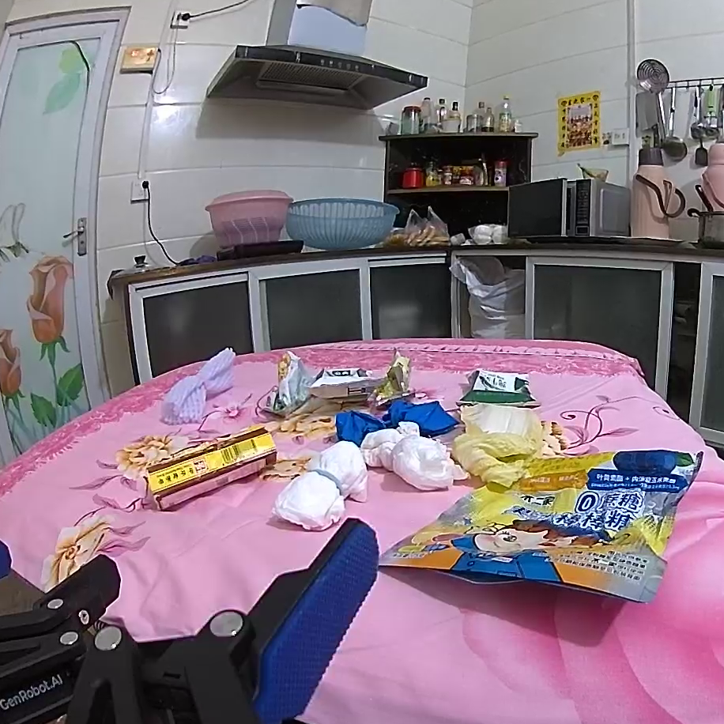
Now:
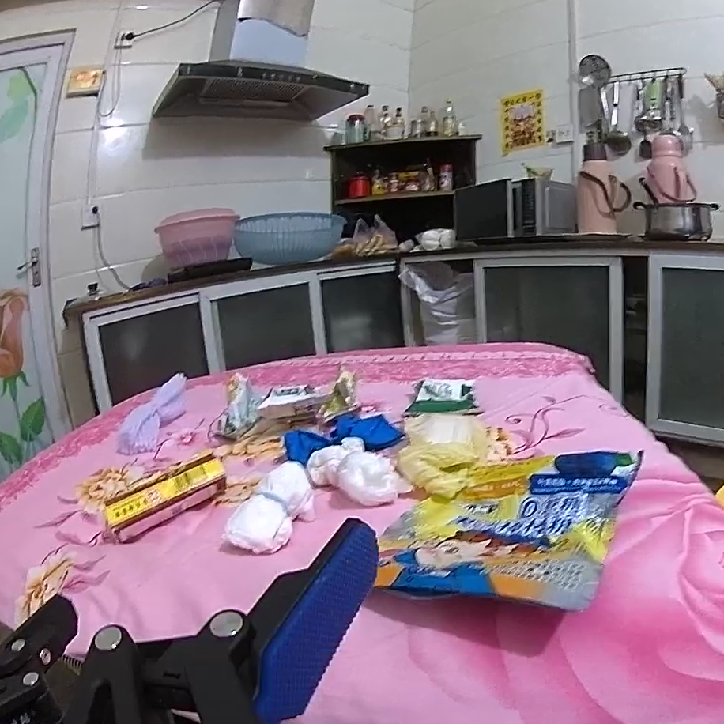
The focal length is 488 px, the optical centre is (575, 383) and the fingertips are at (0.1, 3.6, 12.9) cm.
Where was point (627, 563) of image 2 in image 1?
[683, 561]
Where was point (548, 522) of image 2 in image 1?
[606, 516]
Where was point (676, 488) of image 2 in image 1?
out of view
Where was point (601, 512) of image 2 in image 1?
[659, 510]
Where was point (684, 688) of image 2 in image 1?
out of view
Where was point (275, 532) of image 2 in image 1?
[327, 509]
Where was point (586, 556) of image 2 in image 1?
[649, 550]
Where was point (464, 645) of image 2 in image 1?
[522, 633]
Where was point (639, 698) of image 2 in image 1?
[692, 694]
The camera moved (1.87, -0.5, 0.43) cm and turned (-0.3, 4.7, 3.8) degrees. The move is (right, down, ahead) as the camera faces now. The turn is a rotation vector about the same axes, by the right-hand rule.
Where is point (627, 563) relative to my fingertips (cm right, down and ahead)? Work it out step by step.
Same point in image 1: (683, 561)
Lens distortion: too large to triangulate
Estimated depth ~ 27.6 cm
Right of the camera ~ 3.1 cm
Down from the camera ~ 10.7 cm
Offset = (right, down, depth) - fingertips = (3.1, 10.7, 27.6) - (0.1, 3.6, 12.9) = (3.0, 7.1, 14.7) cm
If I closed now, would that point be between the fingertips? no
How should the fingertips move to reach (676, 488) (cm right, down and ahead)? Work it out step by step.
Same point in image 1: out of view, so can't triangulate
Estimated depth ~ 38.1 cm
Right of the camera ~ 8.2 cm
Down from the camera ~ 8.4 cm
Offset = (right, down, depth) - fingertips = (8.2, 8.4, 38.1) - (0.1, 3.6, 12.9) = (8.1, 4.8, 25.2) cm
If I closed now, would that point be between the fingertips? no
